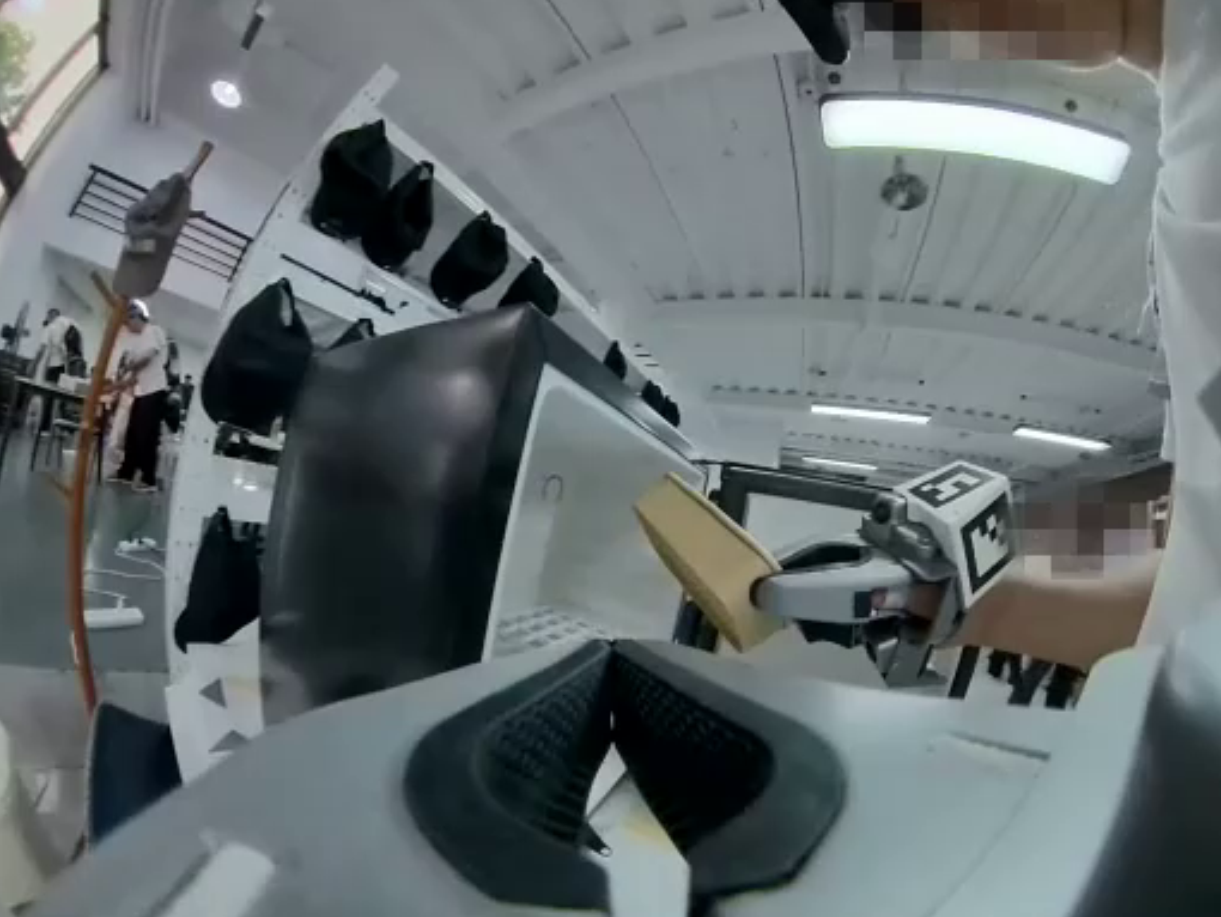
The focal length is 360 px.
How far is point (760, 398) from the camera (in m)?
4.13
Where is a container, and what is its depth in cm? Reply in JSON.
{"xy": [705, 561], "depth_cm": 25.4}
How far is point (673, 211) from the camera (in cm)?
191.7
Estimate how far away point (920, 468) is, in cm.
412.9
